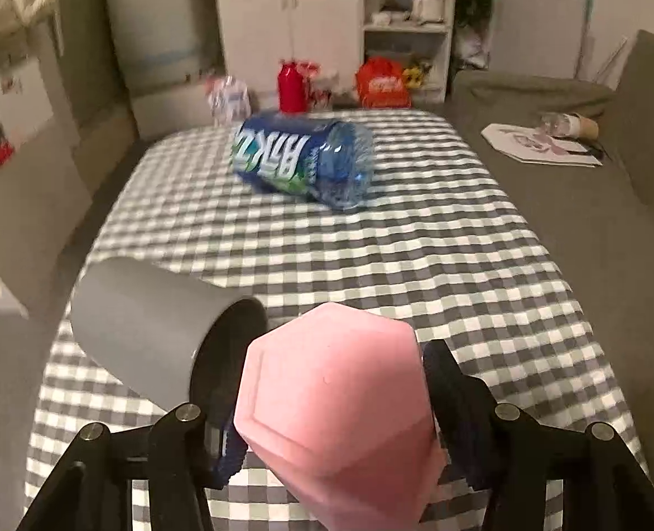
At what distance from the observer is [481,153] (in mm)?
751

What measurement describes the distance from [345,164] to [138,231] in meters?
0.199

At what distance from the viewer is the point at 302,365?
0.091m

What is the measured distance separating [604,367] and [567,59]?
1.480 meters

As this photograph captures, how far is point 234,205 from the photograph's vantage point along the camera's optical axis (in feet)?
0.988

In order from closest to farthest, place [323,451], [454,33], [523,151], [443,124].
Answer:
1. [323,451]
2. [443,124]
3. [523,151]
4. [454,33]

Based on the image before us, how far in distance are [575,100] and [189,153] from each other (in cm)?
108.0

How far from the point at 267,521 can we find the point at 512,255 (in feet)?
0.800

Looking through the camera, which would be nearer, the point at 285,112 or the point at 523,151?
the point at 523,151

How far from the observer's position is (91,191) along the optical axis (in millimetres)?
1298

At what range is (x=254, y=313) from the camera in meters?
0.176

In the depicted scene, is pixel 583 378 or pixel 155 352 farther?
pixel 583 378

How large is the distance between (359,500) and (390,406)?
2.9cm

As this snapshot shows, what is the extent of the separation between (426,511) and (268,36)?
1.854 metres

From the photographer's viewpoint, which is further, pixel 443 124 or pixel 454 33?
pixel 454 33

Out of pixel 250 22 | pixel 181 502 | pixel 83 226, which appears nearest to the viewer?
pixel 181 502

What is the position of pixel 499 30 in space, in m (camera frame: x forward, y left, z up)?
(1.461, -0.980, 1.368)

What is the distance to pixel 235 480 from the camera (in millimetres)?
148

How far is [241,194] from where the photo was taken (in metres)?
0.313

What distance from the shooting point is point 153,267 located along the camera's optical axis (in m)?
0.168

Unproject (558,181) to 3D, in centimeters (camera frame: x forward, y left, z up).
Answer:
(65.7, -54.3, 19.7)

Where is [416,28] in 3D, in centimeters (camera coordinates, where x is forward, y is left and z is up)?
(147.8, -46.4, 127.5)

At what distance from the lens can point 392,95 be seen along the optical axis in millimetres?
1507
